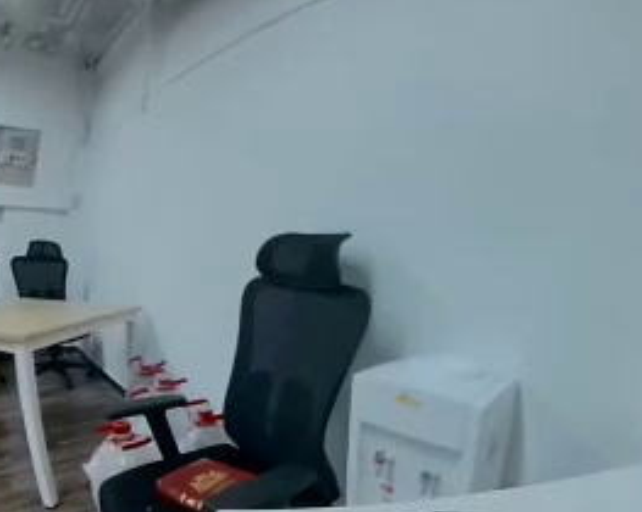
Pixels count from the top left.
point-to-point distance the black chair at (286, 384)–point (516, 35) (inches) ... 45.6
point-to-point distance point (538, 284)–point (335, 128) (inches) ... 33.8
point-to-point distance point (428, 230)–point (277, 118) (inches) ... 33.9
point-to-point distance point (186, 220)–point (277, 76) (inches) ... 33.6
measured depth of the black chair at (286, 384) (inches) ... 39.8
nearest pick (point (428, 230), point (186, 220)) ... point (428, 230)
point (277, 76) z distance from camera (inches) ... 62.0
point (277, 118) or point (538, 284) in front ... point (538, 284)
